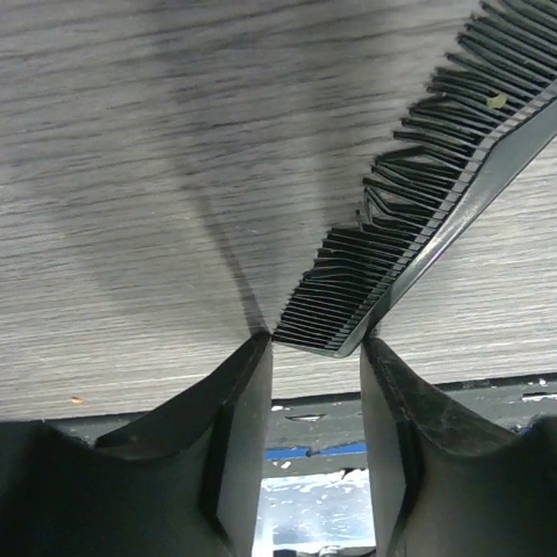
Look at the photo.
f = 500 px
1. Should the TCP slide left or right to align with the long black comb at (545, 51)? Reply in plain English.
Right!
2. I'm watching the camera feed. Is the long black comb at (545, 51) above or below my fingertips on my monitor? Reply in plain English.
In the camera image, the long black comb at (545, 51) is above the fingertips.
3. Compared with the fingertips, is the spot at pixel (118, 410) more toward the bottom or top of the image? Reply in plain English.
The spot at pixel (118, 410) is nearer the bottom of the image than the fingertips.
